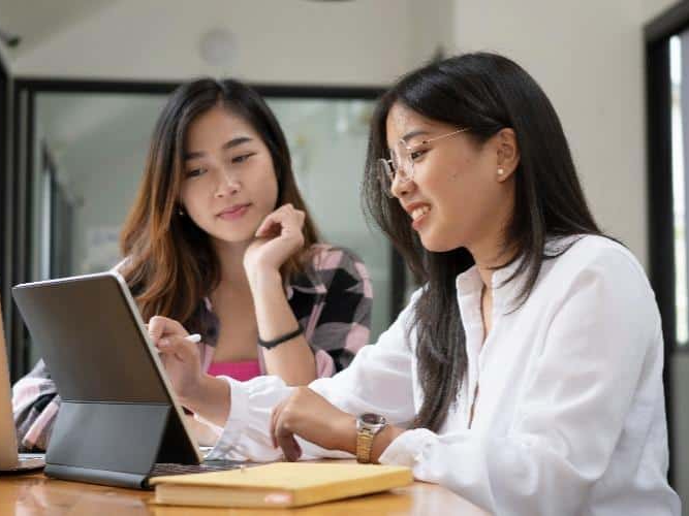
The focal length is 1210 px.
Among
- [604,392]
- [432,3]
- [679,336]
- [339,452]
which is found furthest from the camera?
[432,3]

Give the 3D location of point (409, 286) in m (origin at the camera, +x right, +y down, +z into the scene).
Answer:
(0.35, 0.15, 6.56)

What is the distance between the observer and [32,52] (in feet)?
21.3

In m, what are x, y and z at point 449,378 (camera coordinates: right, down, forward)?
(0.16, 0.19, 1.90)

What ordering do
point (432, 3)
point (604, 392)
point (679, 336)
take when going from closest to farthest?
point (604, 392) < point (679, 336) < point (432, 3)

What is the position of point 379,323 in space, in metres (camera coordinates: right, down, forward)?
(0.19, 0.36, 6.73)

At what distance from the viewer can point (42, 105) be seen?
6.67 m

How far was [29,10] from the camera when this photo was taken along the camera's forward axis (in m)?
6.18

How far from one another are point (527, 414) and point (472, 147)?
43 cm

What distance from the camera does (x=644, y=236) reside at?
5593 millimetres

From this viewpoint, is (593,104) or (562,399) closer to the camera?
(562,399)

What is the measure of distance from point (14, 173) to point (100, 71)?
75 cm

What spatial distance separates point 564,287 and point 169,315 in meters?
1.18

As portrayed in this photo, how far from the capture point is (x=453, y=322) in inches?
76.8

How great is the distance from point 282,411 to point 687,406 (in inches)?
151

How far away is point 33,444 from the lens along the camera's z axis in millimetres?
2192

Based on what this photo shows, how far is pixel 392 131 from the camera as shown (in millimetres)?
1881

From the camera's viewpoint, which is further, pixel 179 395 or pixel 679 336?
pixel 679 336

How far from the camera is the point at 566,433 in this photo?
4.95 feet

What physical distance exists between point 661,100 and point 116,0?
2.91 meters

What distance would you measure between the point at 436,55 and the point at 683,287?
1.70 meters

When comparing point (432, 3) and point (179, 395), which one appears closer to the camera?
point (179, 395)

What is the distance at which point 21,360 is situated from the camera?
21.0ft
